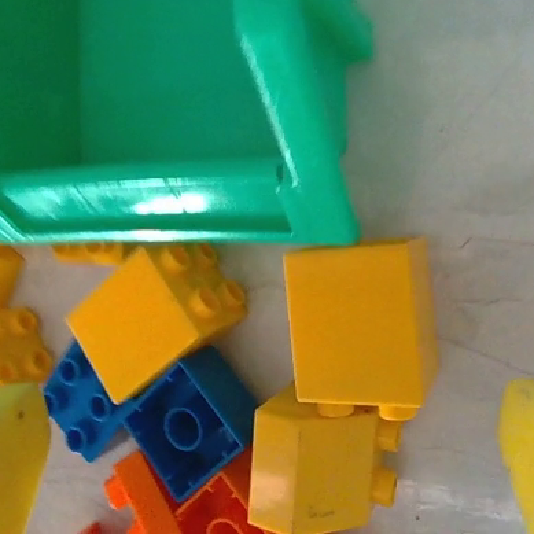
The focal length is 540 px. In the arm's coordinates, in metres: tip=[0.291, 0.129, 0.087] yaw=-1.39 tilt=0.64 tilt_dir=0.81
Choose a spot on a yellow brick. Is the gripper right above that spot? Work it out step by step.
Yellow brick: pixel (361, 321)
Where the gripper would land: (340, 355)
Offset right in the image ≈ 0.006 m
Offset up in the image ≈ 0.008 m
Image right, in the arm's axes = (cos(yaw), sin(yaw)) = (cos(-1.39), sin(-1.39)) = (0.180, -0.984)
Image up, in the arm's axes = (-sin(yaw), cos(yaw)) = (0.984, 0.180)
Move = offset right × image right + offset up × image up = 0.006 × (0.180, -0.984) + 0.008 × (0.984, 0.180) = (0.009, -0.004) m
New position = tip + move = (0.291, 0.129) + (0.009, -0.004) = (0.300, 0.125) m
Length of the move = √(0.009² + (-0.004)²) = 0.010 m
Lined up (within 0.02 m)? 0.010 < 0.02, so yes
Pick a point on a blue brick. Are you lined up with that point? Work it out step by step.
Blue brick: pixel (190, 423)
Where the gripper would land: (340, 355)
Offset right in the image ≈ -0.053 m
Offset up in the image ≈ -0.029 m
Image right, in the arm's axes = (cos(yaw), sin(yaw)) = (cos(-1.39), sin(-1.39)) = (0.180, -0.984)
Image up, in the arm's axes = (-sin(yaw), cos(yaw)) = (0.984, 0.180)
Move = offset right × image right + offset up × image up = -0.053 × (0.180, -0.984) + (-0.029) × (0.984, 0.180) = (-0.038, 0.047) m
New position = tip + move = (0.291, 0.129) + (-0.038, 0.047) = (0.253, 0.176) m
Length of the move = √((-0.038)² + 0.047²) = 0.060 m
Lined up (within 0.02 m)? 0.060 ≥ 0.02, so no
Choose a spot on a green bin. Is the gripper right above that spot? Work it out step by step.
Green bin: pixel (36, 11)
Where the gripper would land: (340, 355)
Offset right in the image ≈ -0.105 m
Offset up in the image ≈ 0.106 m
Image right, in the arm's axes = (cos(yaw), sin(yaw)) = (cos(-1.39), sin(-1.39)) = (0.180, -0.984)
Image up, in the arm's axes = (-sin(yaw), cos(yaw)) = (0.984, 0.180)
Move = offset right × image right + offset up × image up = -0.105 × (0.180, -0.984) + 0.106 × (0.984, 0.180) = (0.085, 0.122) m
New position = tip + move = (0.291, 0.129) + (0.085, 0.122) = (0.376, 0.251) m
Length of the move = √(0.085² + 0.122²) = 0.149 m
Lined up (within 0.02 m)? 0.149 ≥ 0.02, so no
